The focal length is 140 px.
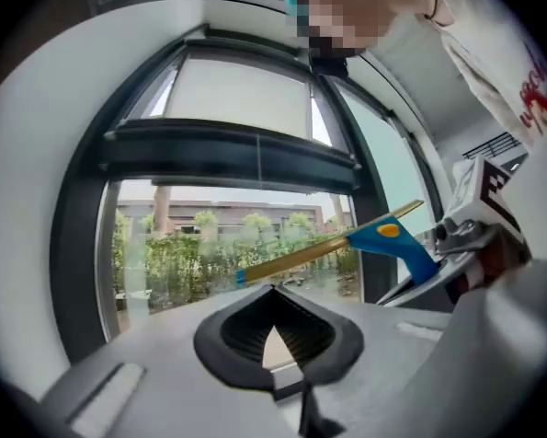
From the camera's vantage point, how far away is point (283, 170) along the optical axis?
379 mm

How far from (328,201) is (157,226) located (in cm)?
58.4

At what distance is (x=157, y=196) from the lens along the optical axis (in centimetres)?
31.1

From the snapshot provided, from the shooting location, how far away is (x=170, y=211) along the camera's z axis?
1.076 feet

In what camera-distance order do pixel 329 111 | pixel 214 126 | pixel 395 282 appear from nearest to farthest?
pixel 214 126 < pixel 395 282 < pixel 329 111

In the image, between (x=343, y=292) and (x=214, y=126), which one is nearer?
(x=214, y=126)

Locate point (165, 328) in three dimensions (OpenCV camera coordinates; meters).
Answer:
(-0.055, 0.056, 0.049)

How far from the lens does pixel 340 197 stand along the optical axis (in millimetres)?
557

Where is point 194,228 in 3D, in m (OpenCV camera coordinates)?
(-0.219, 0.028, 0.353)

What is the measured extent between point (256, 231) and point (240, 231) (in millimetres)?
47

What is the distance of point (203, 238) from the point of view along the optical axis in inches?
14.17

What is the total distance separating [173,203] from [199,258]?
16.8 cm

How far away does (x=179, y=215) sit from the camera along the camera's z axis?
13.31 inches

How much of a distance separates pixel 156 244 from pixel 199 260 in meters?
0.13

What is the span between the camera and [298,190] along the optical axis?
461 millimetres

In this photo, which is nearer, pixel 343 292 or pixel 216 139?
pixel 216 139

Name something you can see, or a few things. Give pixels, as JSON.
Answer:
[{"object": "glass", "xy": [215, 247]}, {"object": "squeegee", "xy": [380, 236]}]

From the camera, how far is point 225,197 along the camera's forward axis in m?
0.39
